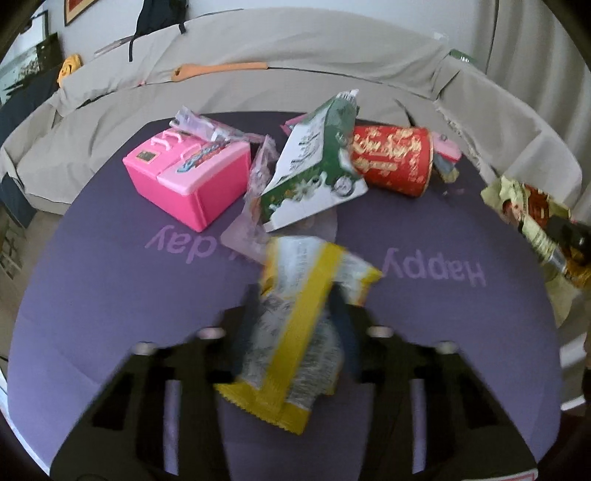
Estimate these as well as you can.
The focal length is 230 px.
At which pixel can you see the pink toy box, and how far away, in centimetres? column 185, row 181, 13.7 cm
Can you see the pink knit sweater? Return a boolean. false
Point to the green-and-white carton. column 314, row 174
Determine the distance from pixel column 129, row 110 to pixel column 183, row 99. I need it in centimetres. 26.8 cm
